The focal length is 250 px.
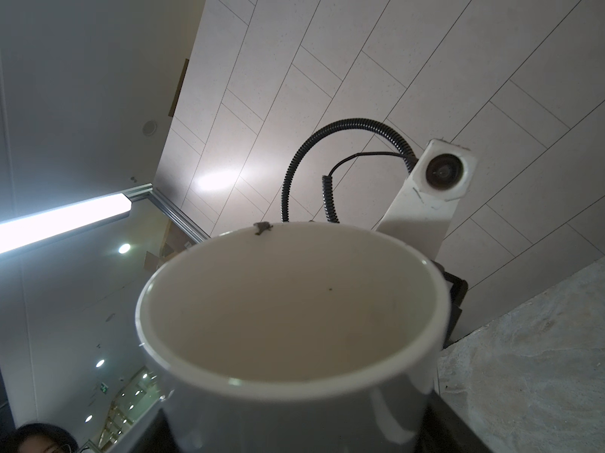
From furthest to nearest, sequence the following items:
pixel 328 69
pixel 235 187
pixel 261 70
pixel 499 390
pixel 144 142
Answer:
1. pixel 144 142
2. pixel 235 187
3. pixel 261 70
4. pixel 328 69
5. pixel 499 390

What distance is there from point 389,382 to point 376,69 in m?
0.604

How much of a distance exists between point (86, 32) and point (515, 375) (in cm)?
227.4

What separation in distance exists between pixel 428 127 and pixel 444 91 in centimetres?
6.2

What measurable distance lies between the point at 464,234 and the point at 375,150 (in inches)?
10.30

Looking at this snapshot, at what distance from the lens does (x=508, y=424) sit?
1.180ft

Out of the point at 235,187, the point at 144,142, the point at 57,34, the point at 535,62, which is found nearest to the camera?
the point at 535,62

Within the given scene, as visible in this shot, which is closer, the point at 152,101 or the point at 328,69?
the point at 328,69

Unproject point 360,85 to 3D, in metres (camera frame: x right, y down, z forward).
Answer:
(0.121, -0.276, 0.559)

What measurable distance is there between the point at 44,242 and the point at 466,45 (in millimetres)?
939

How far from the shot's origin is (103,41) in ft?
5.178

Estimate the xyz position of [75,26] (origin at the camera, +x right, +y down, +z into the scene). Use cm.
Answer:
(-122.7, -101.3, 144.4)

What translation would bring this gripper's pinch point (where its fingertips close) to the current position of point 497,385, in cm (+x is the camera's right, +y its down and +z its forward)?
(33.2, 19.6, 32.4)

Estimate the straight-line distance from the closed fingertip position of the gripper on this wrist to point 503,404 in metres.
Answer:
0.482

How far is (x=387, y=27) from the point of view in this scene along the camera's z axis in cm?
51.0

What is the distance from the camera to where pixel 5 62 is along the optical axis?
1.300m

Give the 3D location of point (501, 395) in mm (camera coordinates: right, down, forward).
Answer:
(325, 258, 399)

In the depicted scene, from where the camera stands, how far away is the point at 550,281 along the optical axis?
0.520 metres

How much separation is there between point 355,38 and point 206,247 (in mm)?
585

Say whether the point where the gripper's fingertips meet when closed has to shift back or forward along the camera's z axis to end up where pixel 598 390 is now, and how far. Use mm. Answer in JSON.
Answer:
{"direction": "forward", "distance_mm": 217}

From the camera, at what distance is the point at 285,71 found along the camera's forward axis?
0.610 meters

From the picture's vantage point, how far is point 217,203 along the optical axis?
803 mm

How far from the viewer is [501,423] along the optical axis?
1.206ft

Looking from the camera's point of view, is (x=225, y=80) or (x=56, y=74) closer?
(x=225, y=80)

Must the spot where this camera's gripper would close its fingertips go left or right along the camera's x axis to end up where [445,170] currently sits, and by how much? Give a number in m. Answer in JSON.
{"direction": "right", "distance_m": 0.098}

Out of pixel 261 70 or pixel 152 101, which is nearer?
pixel 261 70

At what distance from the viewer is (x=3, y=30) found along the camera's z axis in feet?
4.081
